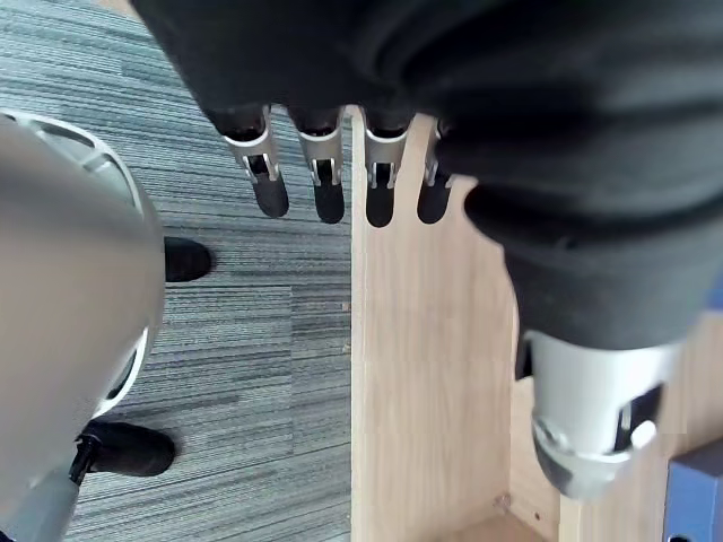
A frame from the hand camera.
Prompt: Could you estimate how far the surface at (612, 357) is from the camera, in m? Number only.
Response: 0.051

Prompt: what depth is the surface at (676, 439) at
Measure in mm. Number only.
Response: 334

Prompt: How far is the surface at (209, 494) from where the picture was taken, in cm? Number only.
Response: 57.8

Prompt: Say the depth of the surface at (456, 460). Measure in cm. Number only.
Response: 71.0

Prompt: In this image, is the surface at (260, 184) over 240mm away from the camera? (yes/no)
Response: No.

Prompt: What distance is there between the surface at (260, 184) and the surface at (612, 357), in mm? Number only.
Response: 127

